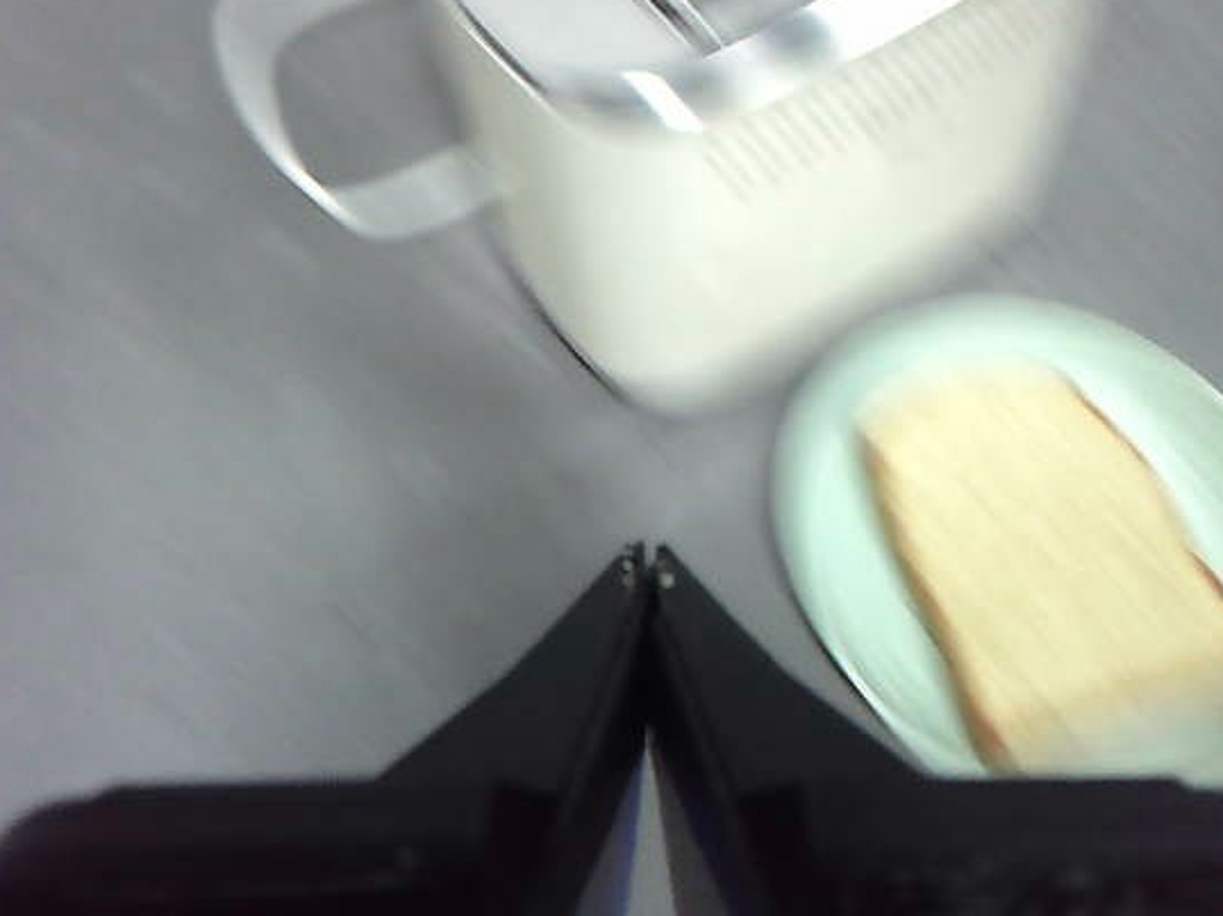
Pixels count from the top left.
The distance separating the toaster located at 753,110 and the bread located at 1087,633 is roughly nine inches.
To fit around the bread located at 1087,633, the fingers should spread four inches.
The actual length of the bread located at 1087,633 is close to six inches.
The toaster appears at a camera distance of thirteen inches.
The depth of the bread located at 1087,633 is fifteen inches.
